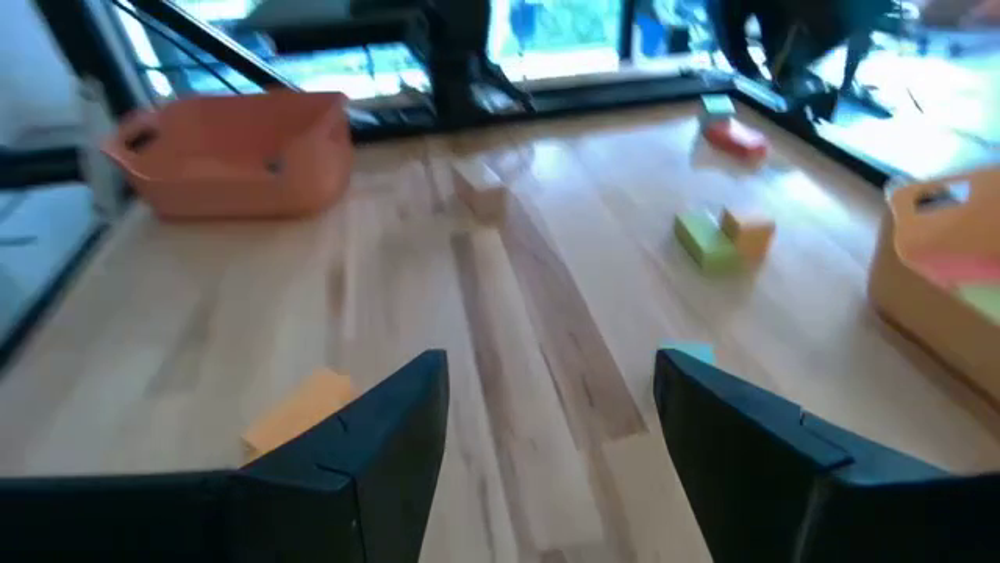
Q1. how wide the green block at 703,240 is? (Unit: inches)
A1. About 1.2 in.

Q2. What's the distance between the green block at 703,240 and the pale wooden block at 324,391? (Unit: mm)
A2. About 298 mm.

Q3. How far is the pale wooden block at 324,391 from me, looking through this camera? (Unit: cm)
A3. About 29.5 cm.

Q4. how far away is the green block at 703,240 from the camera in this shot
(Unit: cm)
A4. About 40.0 cm.

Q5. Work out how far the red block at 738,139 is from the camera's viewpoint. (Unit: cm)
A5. About 53.6 cm.

